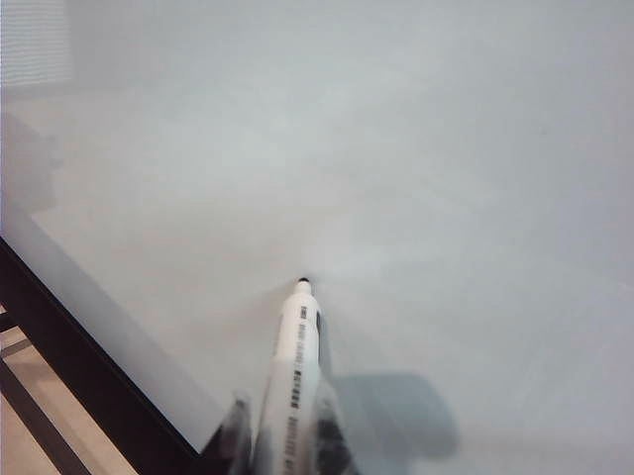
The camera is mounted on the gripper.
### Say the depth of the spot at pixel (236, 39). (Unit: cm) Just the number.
16.9

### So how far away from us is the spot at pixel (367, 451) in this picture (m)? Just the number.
0.199

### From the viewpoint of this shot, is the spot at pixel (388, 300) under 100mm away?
No.

